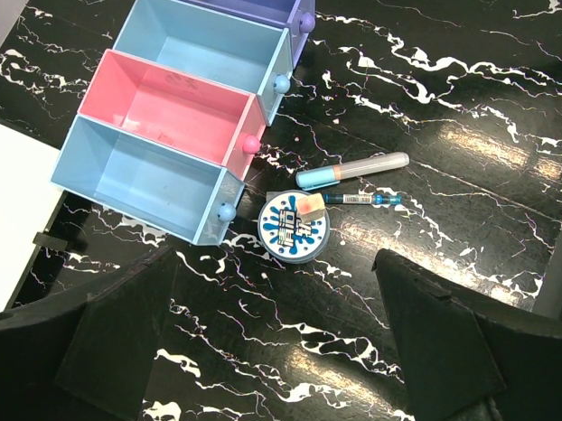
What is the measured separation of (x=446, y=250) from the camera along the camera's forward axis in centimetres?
36.3

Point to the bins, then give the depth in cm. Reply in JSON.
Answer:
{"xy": [153, 141], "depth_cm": 33.5}

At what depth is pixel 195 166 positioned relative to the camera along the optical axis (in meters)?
0.387

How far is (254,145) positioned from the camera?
358 mm

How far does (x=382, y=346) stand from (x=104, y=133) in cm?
36.4

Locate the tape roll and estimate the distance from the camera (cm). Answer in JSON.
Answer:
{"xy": [293, 229], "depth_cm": 31.1}

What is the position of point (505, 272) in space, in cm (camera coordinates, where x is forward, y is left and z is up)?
(35.4, -22.8, -6.3)

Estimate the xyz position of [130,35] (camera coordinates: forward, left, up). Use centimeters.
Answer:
(37.4, 16.1, 18.7)

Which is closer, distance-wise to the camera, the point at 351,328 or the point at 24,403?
the point at 24,403

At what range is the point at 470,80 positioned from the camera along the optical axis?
392 millimetres

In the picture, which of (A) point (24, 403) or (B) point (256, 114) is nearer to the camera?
(A) point (24, 403)

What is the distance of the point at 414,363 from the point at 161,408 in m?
0.340

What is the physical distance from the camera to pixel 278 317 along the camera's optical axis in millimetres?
367

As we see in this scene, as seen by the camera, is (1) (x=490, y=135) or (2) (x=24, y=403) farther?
(1) (x=490, y=135)

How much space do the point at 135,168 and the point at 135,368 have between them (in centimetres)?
33.0

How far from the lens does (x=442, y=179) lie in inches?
14.79

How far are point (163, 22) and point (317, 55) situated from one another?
0.183 metres

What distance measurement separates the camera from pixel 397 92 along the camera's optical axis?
397 mm

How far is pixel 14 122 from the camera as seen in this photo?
1.436 ft
